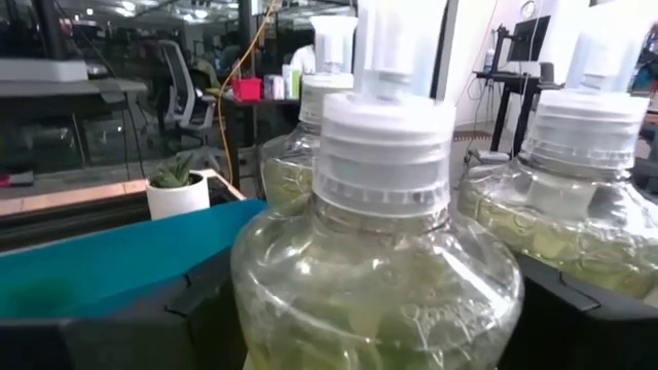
How much farther off is the black office chair at column 185, row 87 than the spot at pixel column 27, row 108? Use feet. Number only.
6.6

Quick check: how far is the black office chair at column 185, row 87 from the spot at pixel column 215, row 67? Use feet. Number only.
1.2

How far is the spot at pixel column 273, row 77 from me, looking through this camera? Use feet. Number only.
7.0

